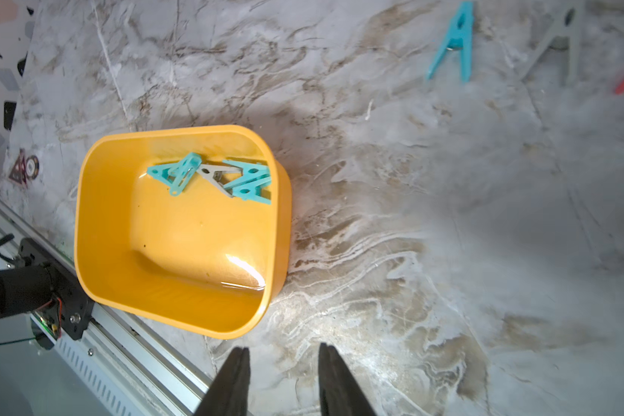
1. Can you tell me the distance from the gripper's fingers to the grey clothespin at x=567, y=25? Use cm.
26.5 cm, roughly.
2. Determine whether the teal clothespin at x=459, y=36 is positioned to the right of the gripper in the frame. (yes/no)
yes
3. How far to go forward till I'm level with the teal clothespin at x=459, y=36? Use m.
About 0.169 m, forward only.
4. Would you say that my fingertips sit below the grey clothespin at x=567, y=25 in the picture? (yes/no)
Yes.
